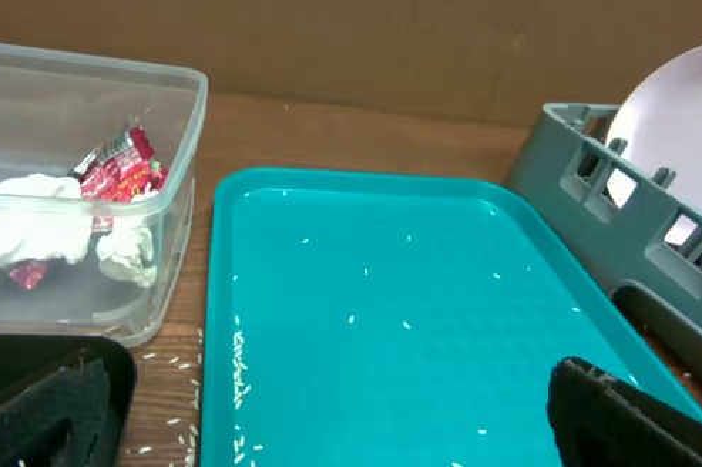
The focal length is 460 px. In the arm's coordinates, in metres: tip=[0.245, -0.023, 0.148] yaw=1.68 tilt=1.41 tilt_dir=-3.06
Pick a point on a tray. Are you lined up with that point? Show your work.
Tray: at (406, 383)
Where the gripper would land if lowered straight down: below the picture
Offset right in the picture: about 0.076 m
Offset up in the picture: about 0.111 m
Picture right, in the arm's axes = (cos(yaw), sin(yaw)) = (cos(1.68), sin(1.68)) = (-0.109, 0.994)
Picture up, in the arm's axes = (-sin(yaw), cos(yaw)) = (-0.994, -0.109)
Move = offset right * picture right + offset up * picture up = 0.076 * (-0.109, 0.994) + 0.111 * (-0.994, -0.109) = (-0.119, 0.063) m
Target = tip + move = (0.245, -0.023) + (-0.119, 0.063) = (0.126, 0.040) m
Distance to move = sqrt((-0.119)^2 + 0.063^2) = 0.135 m
Lined up (within 0.02 m)? 0.135 >= 0.02, so no
